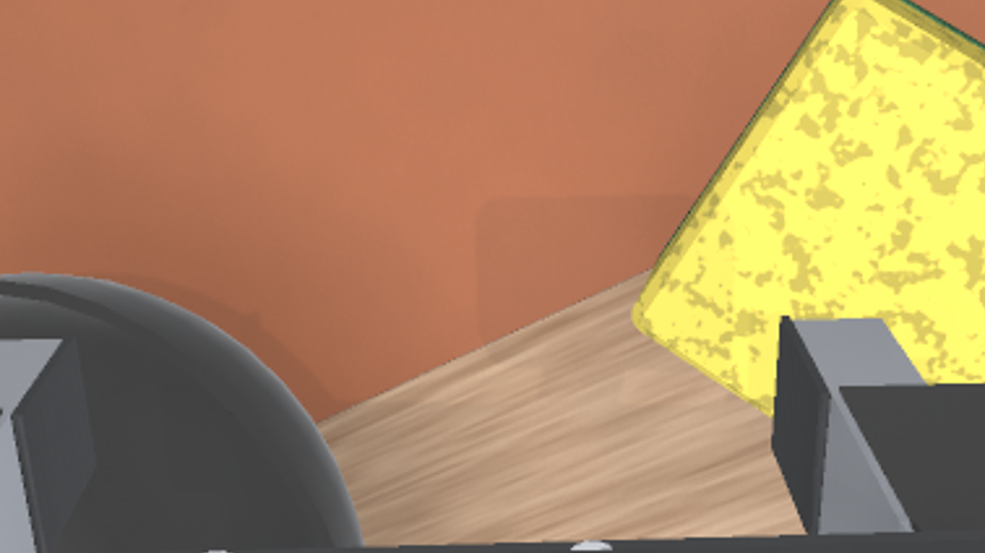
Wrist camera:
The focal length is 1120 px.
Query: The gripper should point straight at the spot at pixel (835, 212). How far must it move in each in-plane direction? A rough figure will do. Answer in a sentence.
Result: Move 0.06 metres right and 0.02 metres up to align with the spot at pixel (835, 212).
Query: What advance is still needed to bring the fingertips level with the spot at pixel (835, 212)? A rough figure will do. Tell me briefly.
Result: Approx. 0.02 metres.
